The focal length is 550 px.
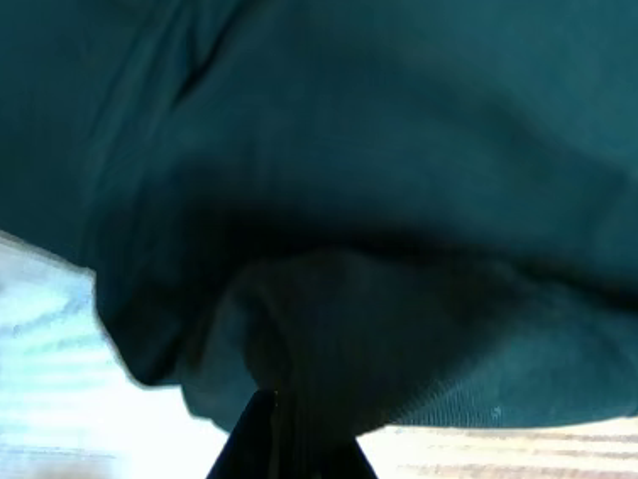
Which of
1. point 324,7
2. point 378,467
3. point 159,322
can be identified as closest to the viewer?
point 324,7

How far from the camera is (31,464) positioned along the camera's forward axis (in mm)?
233

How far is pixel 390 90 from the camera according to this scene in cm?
19.7

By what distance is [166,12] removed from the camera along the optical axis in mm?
175

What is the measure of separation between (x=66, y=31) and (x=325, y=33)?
8.5 centimetres

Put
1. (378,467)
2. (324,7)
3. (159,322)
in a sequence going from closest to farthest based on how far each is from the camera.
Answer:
(324,7), (159,322), (378,467)

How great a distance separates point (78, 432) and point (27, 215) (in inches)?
3.89

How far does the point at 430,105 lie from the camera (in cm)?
20.2

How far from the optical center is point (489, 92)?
0.204 metres

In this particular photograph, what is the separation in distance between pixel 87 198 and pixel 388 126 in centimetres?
11.1

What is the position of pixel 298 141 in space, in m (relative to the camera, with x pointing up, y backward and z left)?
(0.035, -0.197, 0.007)

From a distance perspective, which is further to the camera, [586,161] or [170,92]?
[586,161]

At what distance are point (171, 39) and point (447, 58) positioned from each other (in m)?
0.096

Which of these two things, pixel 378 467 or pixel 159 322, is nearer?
pixel 159 322

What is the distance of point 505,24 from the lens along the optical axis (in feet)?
0.641

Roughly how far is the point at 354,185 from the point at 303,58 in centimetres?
5.0

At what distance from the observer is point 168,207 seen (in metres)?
0.198

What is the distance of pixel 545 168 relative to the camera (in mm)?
219

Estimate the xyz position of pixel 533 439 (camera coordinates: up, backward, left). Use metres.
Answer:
(-0.098, -0.275, -0.105)

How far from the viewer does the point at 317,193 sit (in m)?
0.205

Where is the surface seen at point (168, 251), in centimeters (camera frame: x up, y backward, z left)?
(-0.4, -20.2, 5.6)

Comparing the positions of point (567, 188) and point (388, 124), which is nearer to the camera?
point (388, 124)

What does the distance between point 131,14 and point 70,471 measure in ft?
0.631
